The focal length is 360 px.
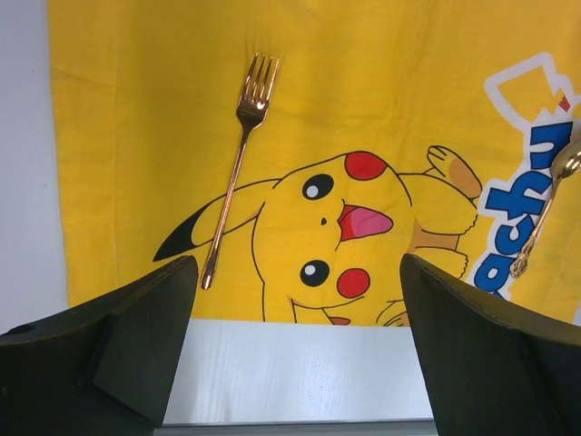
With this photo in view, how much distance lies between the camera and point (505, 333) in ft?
0.239

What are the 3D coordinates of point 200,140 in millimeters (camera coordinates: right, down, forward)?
(-77, -64, 289)

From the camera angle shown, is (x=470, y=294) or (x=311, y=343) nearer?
(x=470, y=294)

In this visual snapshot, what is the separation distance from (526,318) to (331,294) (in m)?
0.286

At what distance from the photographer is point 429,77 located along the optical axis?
0.299m

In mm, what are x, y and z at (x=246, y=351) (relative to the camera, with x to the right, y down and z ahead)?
(-51, 140, 371)

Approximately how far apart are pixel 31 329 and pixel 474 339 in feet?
0.334

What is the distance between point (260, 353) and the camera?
14.73 inches

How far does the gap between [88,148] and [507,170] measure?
376mm

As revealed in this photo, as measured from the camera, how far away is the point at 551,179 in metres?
0.353

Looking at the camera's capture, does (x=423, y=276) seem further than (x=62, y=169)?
No

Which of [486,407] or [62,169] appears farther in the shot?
[62,169]

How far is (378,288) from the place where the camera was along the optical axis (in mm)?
366

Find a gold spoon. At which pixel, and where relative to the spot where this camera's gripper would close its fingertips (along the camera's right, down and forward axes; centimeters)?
[566, 163], offset (26.5, -7.3, 19.3)

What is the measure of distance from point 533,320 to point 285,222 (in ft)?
0.834

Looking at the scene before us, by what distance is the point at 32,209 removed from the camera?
0.288 metres

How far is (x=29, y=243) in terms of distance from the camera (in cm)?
29.7

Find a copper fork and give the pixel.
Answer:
(234, 173)

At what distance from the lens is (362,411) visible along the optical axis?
0.429 m
